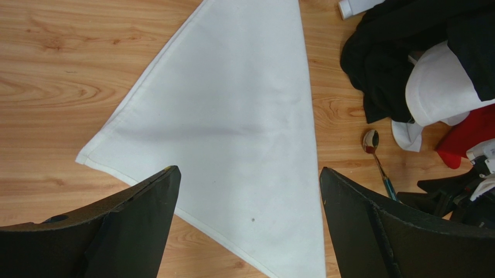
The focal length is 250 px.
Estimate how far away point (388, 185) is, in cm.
47.6
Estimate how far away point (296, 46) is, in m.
0.410
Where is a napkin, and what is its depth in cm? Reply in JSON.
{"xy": [232, 116], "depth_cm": 37.7}
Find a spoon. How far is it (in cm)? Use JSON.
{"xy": [377, 162], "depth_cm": 47.4}
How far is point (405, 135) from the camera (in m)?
0.478
